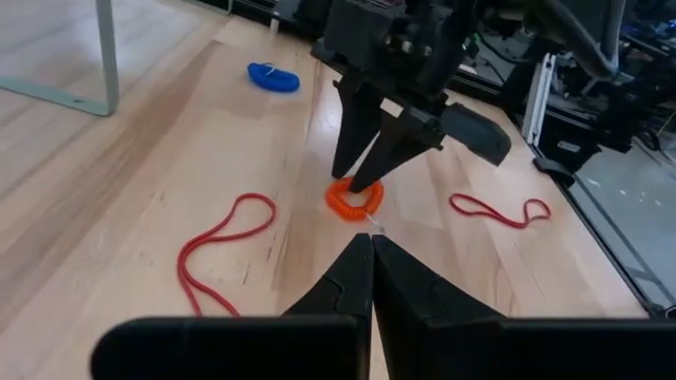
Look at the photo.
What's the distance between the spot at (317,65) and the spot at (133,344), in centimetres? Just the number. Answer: 47.5
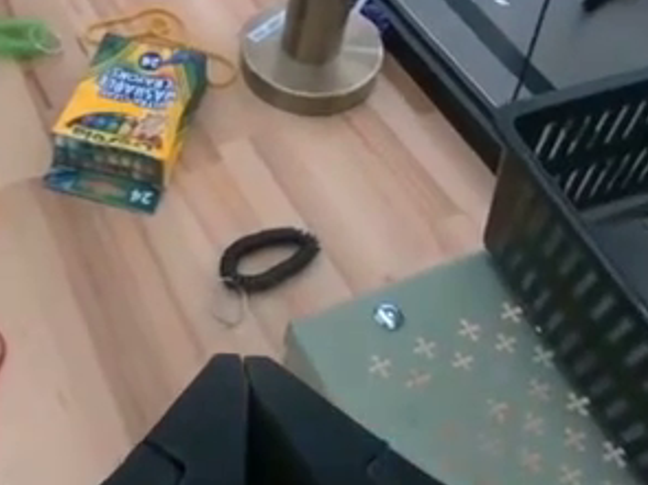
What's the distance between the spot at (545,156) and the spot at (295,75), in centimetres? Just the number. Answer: 27.9
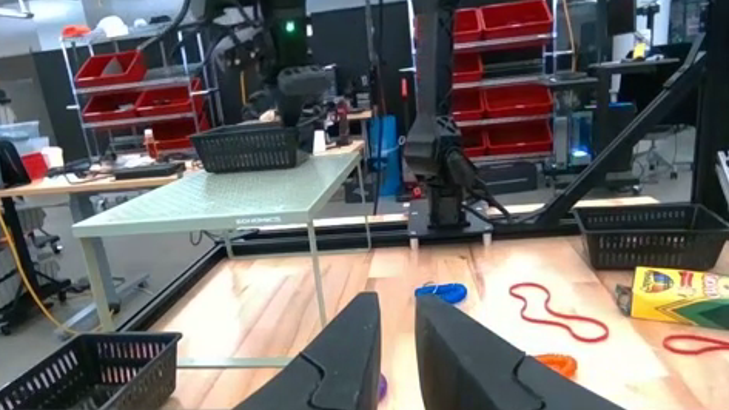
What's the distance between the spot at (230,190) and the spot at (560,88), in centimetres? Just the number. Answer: 361.7
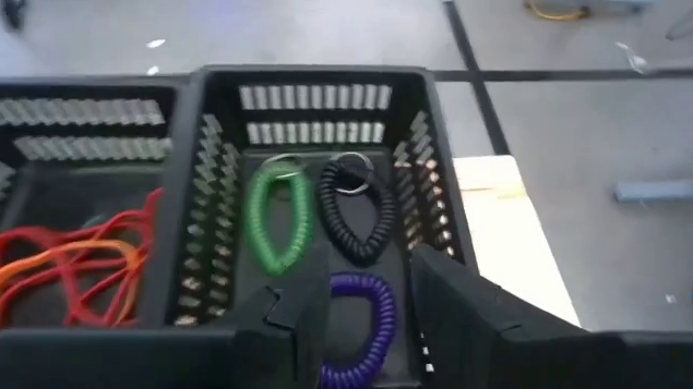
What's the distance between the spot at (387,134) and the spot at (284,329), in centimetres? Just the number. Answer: 15.5
